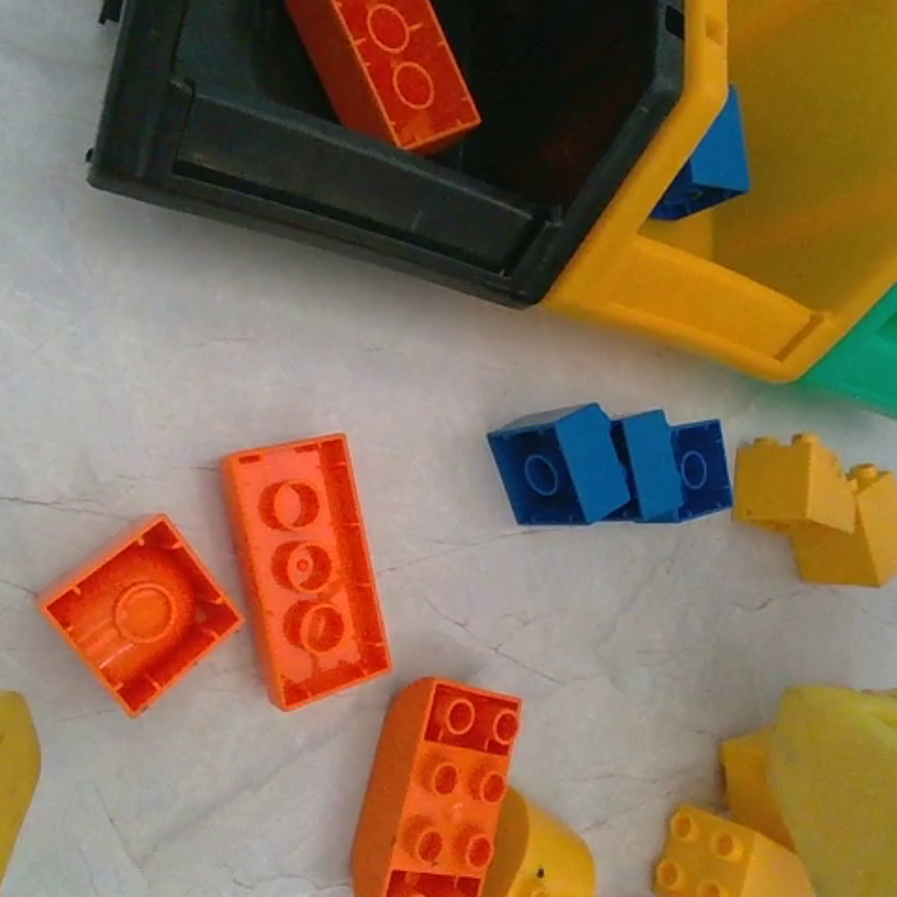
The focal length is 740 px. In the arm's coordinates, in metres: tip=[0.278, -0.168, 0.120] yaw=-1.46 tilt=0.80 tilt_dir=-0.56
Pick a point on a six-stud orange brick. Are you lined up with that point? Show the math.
Six-stud orange brick: pixel (440, 785)
Where the gripper would land if lowered straight down: (194, 656)
Gap right in the picture ~ 0.064 m
Gap up in the picture ~ -0.037 m
Picture right, in the arm's axes = (cos(yaw), sin(yaw)) = (cos(-1.46), sin(-1.46)) = (0.111, -0.994)
Picture up, in the arm's axes = (-sin(yaw), cos(yaw)) = (0.994, 0.111)
Move = gap right * picture right + gap up * picture up = 0.064 * (0.111, -0.994) + (-0.037) * (0.994, 0.111) = (-0.030, -0.068) m
New position = tip + move = (0.278, -0.168) + (-0.030, -0.068) = (0.248, -0.236) m
Distance to move = sqrt((-0.030)**2 + (-0.068)**2) = 0.074 m
Lined up (within 0.02 m)? 0.074 >= 0.02, so no
